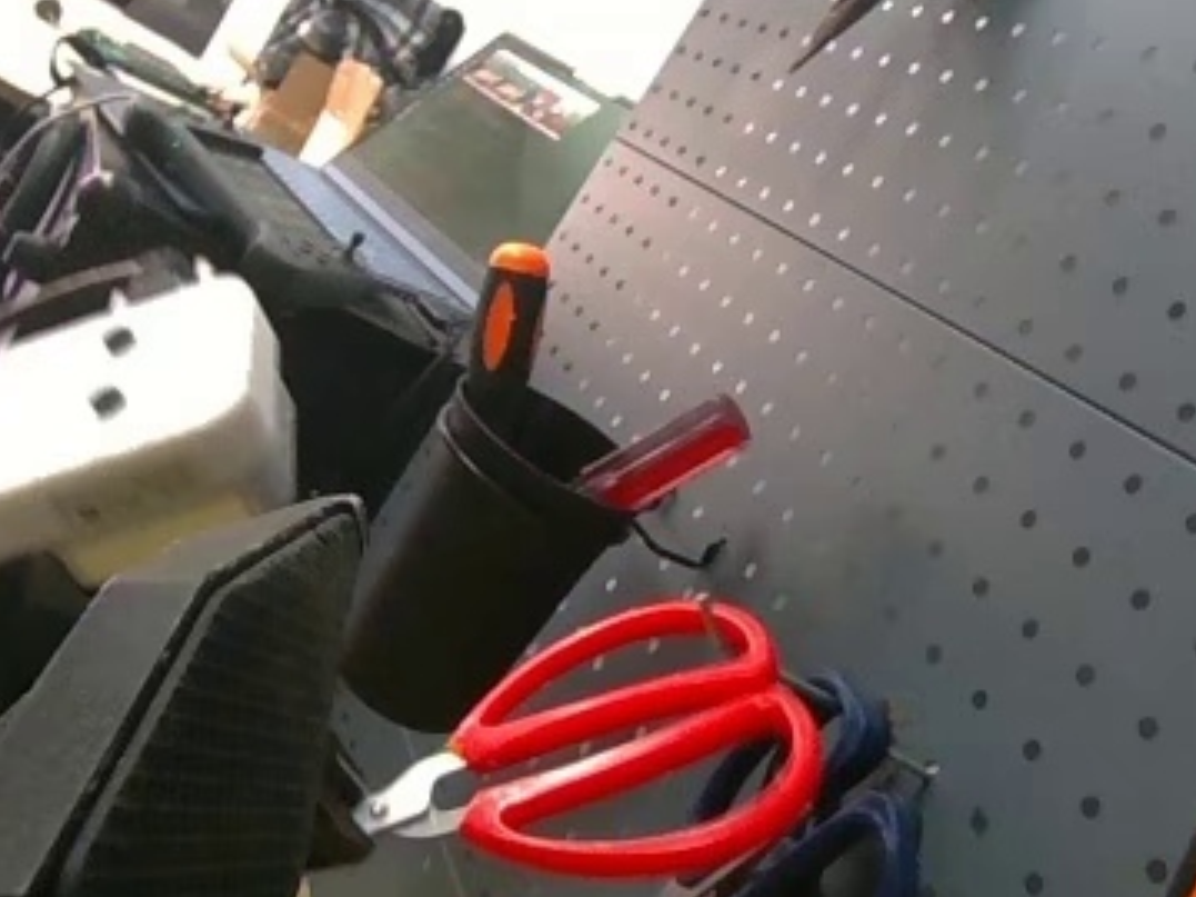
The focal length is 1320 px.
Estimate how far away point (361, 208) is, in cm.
103.0
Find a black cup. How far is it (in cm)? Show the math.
Location: (488, 538)
Edge pixels: (384, 711), (572, 412)
Span in the image = sqrt((572 - 384)^2 + (711 - 412)^2) = 353 px
Actual span ≈ 12.5 cm
Depth = focal length * actual span / span in the image = 1320 * 12.5 / 353 = 46.7 cm
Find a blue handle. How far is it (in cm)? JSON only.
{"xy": [881, 821], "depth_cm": 32.8}
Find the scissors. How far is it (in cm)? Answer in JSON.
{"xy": [731, 705], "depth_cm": 29.8}
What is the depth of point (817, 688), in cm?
37.2
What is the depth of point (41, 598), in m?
0.223
